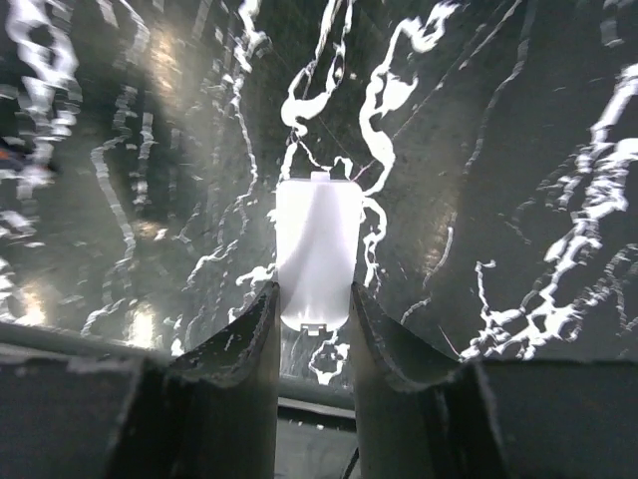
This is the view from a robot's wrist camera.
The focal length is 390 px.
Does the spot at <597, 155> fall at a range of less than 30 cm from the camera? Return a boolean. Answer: true
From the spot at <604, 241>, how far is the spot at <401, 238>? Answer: approx. 12.5 cm
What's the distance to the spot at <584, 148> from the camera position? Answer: approx. 21.0 cm
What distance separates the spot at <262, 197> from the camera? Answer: approx. 22.1 cm
